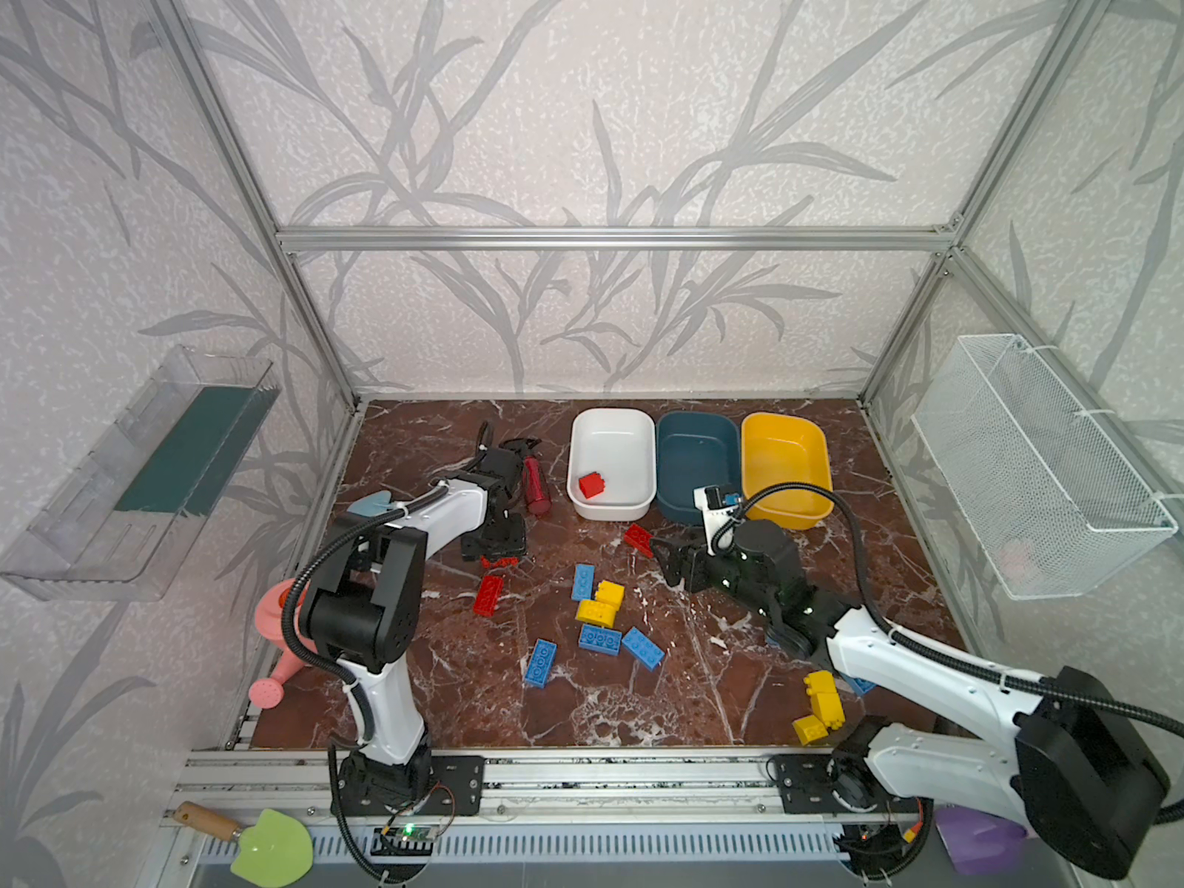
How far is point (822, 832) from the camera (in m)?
0.717
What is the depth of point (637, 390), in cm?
126.8
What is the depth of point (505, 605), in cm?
91.9
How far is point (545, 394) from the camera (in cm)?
126.5
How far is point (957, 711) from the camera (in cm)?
48.4
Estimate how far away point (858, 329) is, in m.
1.143
